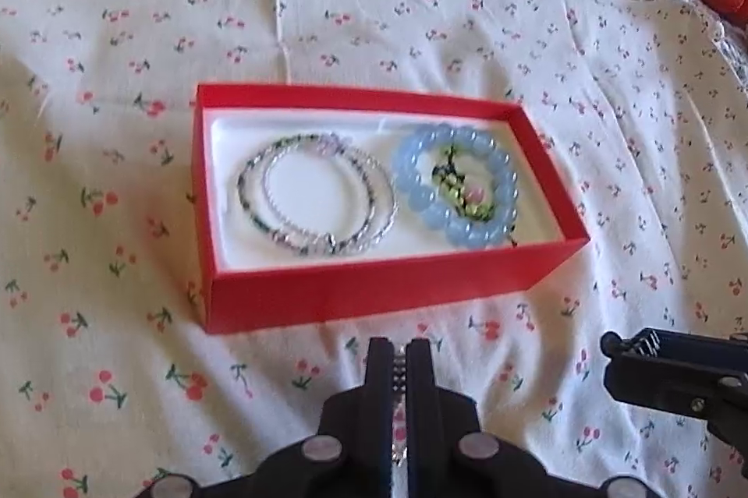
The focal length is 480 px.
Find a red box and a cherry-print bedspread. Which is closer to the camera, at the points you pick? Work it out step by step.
Red box: pixel (276, 296), depth ≈ 17.2 cm
Cherry-print bedspread: pixel (3, 356), depth ≈ 14.4 cm
Depths: 14.4 < 17.2
Closer: cherry-print bedspread
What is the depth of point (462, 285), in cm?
22.2
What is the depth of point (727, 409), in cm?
11.4
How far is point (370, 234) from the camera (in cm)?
20.4
